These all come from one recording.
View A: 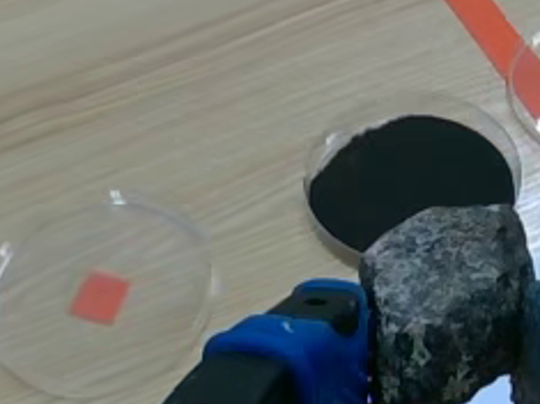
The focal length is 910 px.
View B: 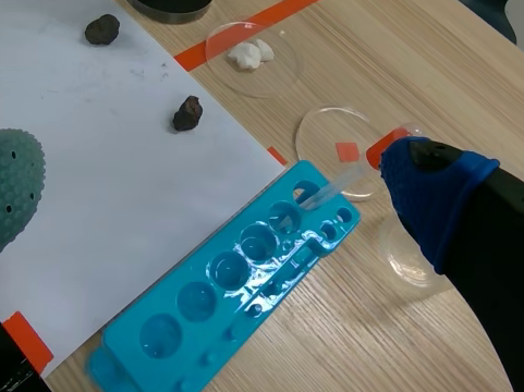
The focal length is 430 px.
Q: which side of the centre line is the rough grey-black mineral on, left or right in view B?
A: left
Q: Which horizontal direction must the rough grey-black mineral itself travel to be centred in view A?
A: left
